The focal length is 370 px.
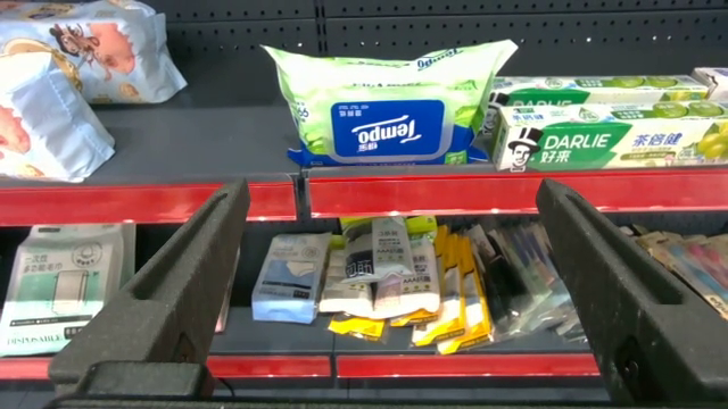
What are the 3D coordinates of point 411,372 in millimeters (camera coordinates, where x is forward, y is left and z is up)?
(667, -86, -288)

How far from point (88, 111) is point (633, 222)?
93.6cm

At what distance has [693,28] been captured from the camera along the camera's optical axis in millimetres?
560

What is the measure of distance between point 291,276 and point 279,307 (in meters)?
0.062

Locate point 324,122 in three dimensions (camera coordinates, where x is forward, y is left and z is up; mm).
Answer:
(326, 32, 74)

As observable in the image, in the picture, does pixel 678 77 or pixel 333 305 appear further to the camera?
pixel 333 305

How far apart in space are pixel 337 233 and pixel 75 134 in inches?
20.69

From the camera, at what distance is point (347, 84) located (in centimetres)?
30.6

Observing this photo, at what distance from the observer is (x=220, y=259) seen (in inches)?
4.21

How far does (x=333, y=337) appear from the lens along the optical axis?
0.684 metres

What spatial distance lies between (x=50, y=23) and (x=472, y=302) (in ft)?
2.269

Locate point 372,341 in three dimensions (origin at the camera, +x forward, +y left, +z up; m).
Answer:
(0.676, -0.019, -0.238)

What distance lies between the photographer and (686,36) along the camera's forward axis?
22.35 inches

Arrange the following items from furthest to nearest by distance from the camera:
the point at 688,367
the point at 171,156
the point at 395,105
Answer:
the point at 171,156 > the point at 395,105 > the point at 688,367

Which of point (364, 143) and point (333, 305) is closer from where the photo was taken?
point (364, 143)

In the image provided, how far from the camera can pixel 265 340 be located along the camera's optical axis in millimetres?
690

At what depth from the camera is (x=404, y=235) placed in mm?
730

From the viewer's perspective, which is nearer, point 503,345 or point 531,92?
point 531,92

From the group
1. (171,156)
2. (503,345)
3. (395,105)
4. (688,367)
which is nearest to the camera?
(688,367)

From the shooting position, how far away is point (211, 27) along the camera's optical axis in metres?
0.560

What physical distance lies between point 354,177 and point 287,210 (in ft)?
0.249

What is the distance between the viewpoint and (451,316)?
0.644m

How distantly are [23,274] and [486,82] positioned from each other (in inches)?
34.12
